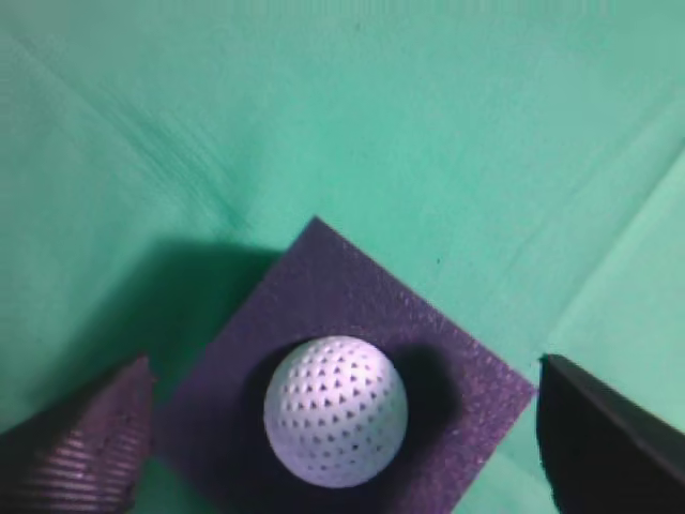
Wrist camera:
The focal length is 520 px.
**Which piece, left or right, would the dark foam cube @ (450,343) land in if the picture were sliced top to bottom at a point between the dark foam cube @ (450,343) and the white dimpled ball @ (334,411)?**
right

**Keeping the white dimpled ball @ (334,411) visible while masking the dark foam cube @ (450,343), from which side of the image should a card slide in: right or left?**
right

